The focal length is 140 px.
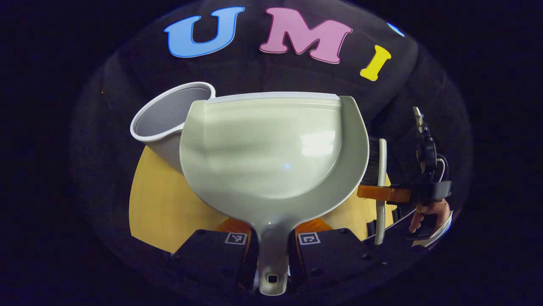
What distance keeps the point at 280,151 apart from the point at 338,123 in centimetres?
8.0

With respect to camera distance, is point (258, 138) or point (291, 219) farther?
point (258, 138)

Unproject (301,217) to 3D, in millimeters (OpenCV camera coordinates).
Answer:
(25, 59, 99)

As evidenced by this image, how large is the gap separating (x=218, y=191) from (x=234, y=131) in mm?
75

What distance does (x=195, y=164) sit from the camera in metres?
0.13

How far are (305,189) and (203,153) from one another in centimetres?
12.3

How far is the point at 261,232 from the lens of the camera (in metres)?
0.09

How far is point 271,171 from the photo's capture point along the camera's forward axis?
0.469ft

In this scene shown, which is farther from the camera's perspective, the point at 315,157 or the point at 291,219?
the point at 315,157

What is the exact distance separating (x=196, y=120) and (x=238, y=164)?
78mm

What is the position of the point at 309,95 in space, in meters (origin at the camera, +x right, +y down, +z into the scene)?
(0.044, -0.078, 0.139)

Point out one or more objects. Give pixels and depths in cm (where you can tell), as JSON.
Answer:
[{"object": "dustpan", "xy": [272, 144], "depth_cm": 14.4}, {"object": "bin", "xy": [163, 123]}]

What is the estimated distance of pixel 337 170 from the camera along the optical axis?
134mm

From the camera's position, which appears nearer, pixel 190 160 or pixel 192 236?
pixel 192 236

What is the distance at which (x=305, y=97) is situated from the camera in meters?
0.14

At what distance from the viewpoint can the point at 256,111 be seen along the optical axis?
14.2 cm

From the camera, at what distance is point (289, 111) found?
0.14m

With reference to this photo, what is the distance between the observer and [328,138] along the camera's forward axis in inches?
5.63
